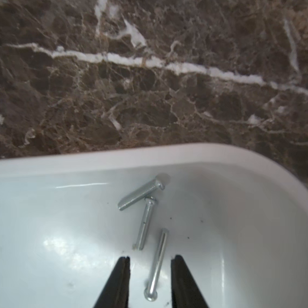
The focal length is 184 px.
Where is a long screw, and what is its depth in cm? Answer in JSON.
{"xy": [156, 262], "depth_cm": 12.5}
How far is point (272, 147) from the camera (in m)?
0.125
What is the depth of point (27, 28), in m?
0.122
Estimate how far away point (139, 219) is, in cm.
12.4
